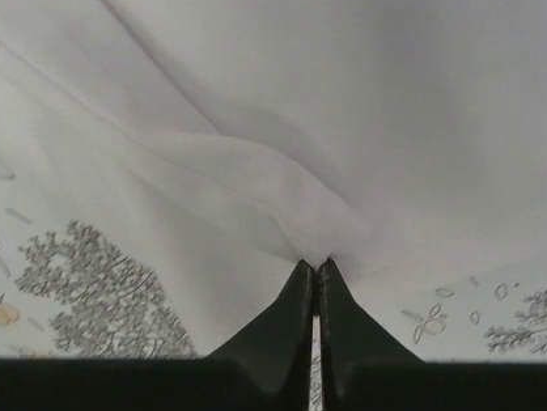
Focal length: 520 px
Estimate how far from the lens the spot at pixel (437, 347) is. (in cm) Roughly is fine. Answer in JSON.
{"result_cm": 20}

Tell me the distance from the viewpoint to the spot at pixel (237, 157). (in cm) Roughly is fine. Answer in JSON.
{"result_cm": 16}

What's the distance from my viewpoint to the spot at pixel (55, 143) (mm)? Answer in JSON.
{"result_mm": 168}

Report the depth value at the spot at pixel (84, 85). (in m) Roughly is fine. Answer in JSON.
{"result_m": 0.15}

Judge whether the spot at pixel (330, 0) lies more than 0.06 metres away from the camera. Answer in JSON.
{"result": true}

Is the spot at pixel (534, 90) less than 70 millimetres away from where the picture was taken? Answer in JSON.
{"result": false}

